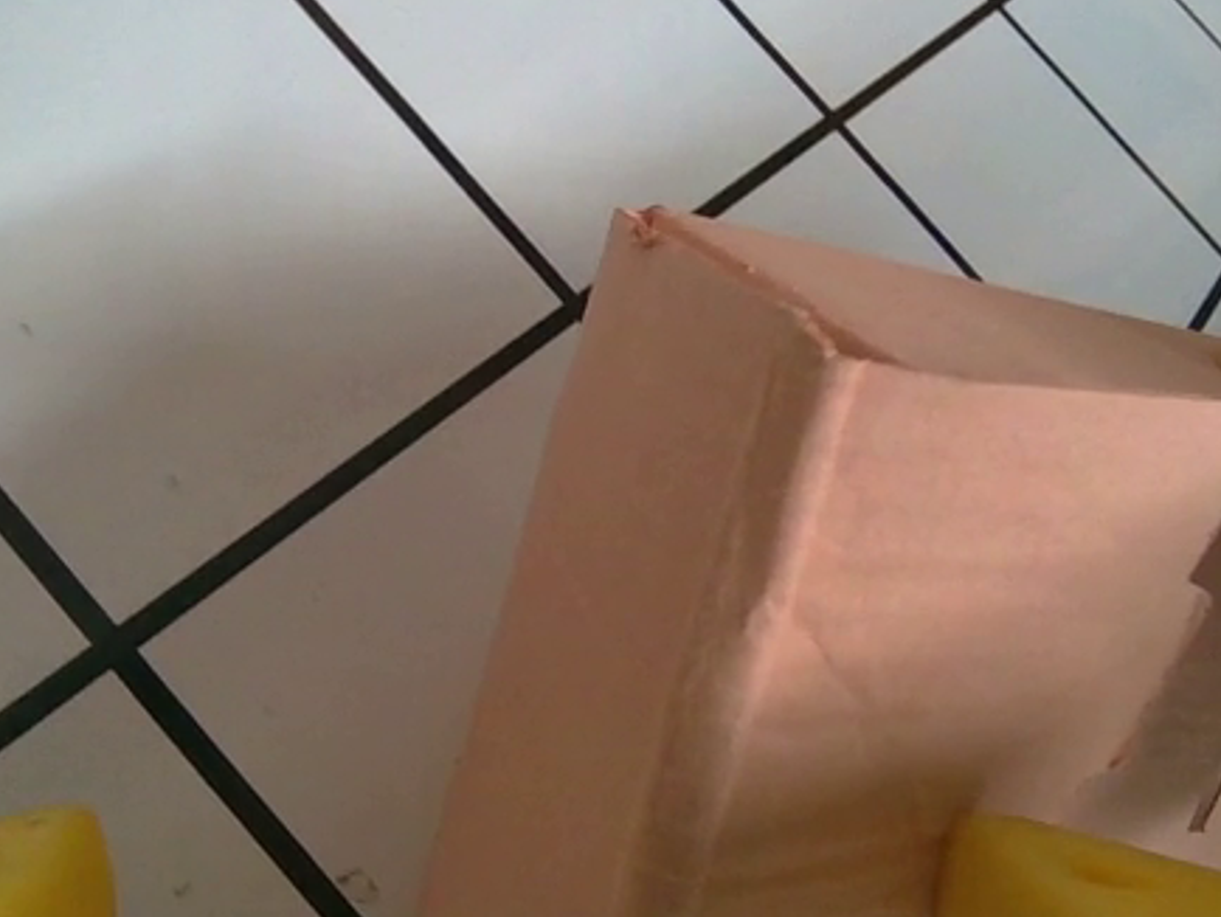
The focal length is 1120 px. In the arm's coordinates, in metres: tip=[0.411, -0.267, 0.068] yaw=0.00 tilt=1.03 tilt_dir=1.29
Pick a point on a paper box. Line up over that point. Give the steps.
Paper box: at (879, 555)
Where the gripper would land: (523, 867)
Gap right in the picture: about 0.008 m
Gap up in the picture: about 0.015 m
Picture right, in the arm's axes = (cos(yaw), sin(yaw)) = (cos(0.00), sin(0.00)) = (1.000, 0.000)
Picture up, in the arm's axes = (-sin(yaw), cos(yaw)) = (0.000, 1.000)
Move = gap right * picture right + gap up * picture up = 0.008 * (1.000, 0.000) + 0.015 * (0.000, 1.000) = (0.008, 0.015) m
Target = tip + move = (0.411, -0.267) + (0.008, 0.015) = (0.419, -0.252) m
Distance to move = sqrt(0.008^2 + 0.015^2) = 0.017 m
Lined up to begin with (within 0.02 m)? 0.017 < 0.02, so yes
